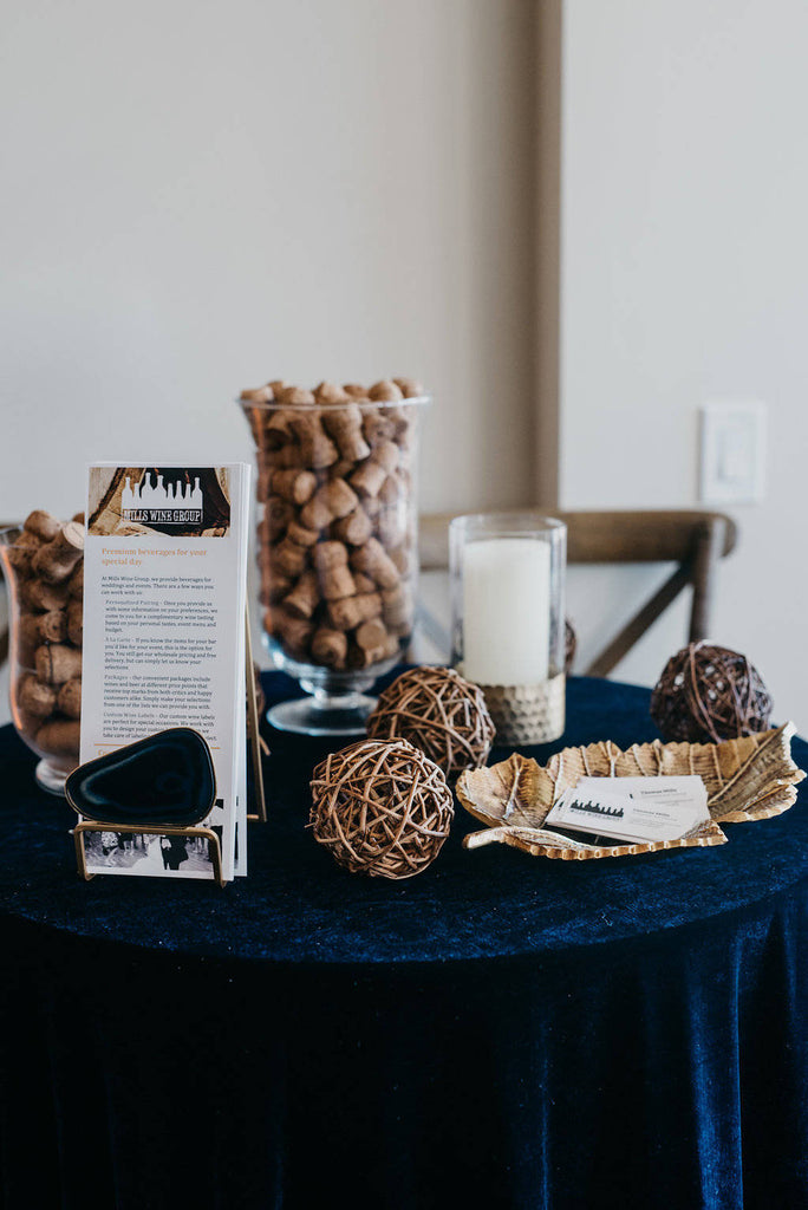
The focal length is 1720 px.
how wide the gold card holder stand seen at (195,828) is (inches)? 3.7
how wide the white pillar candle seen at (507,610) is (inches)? 2.3
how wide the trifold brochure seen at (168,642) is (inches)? 3.5
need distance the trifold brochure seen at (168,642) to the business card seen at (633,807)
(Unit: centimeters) 28.8
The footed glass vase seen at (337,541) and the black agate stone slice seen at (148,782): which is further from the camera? footed glass vase
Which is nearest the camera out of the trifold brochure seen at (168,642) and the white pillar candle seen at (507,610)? trifold brochure
